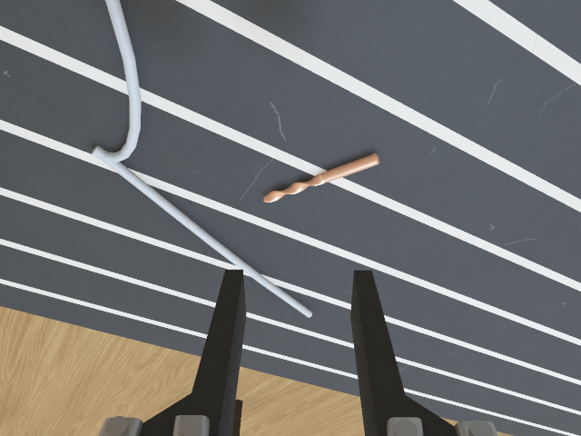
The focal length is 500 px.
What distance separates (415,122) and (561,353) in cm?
28.4

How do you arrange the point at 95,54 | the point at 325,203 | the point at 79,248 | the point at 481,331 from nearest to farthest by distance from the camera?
the point at 95,54 → the point at 325,203 → the point at 79,248 → the point at 481,331

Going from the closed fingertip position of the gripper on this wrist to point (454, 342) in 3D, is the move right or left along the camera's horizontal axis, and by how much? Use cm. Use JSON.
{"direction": "right", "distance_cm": 12.6}

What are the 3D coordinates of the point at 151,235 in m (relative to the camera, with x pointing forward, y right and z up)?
(0.294, -0.083, -0.010)

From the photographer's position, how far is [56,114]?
0.737 feet

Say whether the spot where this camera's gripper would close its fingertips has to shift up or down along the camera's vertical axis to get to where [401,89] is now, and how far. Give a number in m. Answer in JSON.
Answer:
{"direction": "up", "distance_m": 0.077}

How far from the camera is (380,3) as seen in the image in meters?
0.18

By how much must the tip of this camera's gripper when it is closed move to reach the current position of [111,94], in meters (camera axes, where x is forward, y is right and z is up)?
(0.062, -0.080, 0.077)

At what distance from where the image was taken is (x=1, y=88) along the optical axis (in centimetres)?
21.4

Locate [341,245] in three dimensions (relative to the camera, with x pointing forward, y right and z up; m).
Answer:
(0.294, 0.030, -0.016)

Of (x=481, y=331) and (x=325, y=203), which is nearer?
(x=325, y=203)

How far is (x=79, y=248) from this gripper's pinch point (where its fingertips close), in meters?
0.20

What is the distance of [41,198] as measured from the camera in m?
0.27

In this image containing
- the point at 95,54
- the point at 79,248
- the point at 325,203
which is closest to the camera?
the point at 95,54

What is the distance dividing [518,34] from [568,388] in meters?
0.39

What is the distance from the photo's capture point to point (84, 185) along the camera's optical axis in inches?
10.28

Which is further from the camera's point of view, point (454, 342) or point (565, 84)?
point (454, 342)

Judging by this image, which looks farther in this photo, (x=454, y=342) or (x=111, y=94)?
(x=454, y=342)

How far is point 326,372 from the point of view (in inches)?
17.51

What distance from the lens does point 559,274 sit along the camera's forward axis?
1.017 feet

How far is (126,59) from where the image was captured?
0.20 m

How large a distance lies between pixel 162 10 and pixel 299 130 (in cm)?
7.6

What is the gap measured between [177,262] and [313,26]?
0.18 meters

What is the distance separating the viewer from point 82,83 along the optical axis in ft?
0.69

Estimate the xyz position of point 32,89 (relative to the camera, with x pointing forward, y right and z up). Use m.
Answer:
(0.214, -0.112, 0.056)

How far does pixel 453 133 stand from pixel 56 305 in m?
0.30

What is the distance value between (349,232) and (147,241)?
12.1 cm
